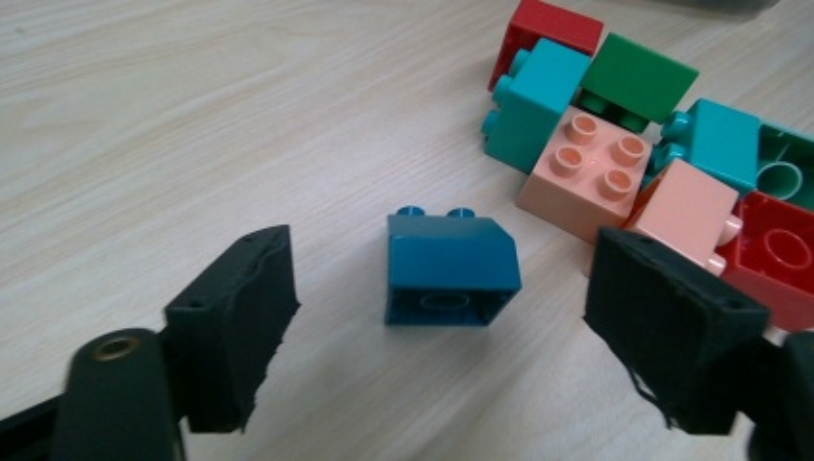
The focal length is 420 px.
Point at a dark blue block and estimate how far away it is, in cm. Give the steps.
Position in the image: (452, 266)
Edge pixels: (388, 265), (519, 270)
Apparent size = sqrt((519 - 388)**2 + (270 - 265)**2) = 131 px
Actual size ~ 2.8 cm
Depth = focal length * actual size / apparent size = 420 * 2.8 / 131 = 9.0 cm
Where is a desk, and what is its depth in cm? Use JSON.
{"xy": [194, 116], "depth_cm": 15.6}
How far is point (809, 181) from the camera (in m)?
0.138
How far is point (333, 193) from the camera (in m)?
0.143
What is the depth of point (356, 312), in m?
0.123
